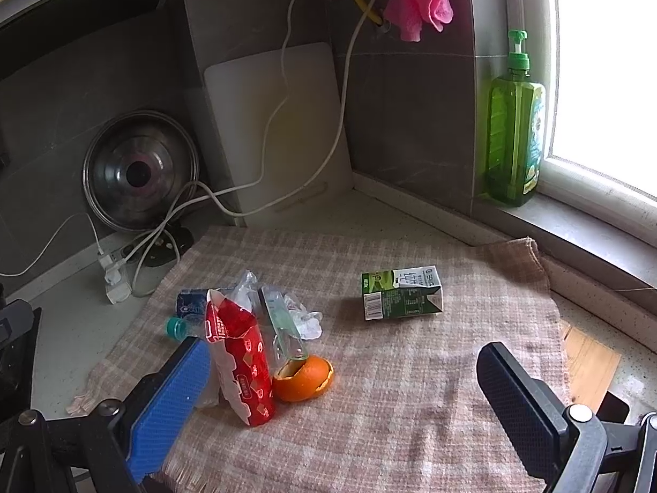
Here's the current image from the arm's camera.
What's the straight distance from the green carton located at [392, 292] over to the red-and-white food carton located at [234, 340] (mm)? It comes to 223 mm.
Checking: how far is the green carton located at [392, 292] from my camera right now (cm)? Roughly 42.3 cm from the viewpoint.
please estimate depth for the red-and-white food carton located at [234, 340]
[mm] Estimated at 270 mm.
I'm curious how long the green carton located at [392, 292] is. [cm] 10.3 cm, roughly.
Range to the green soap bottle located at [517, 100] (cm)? It's roughly 41.8 cm from the lens.
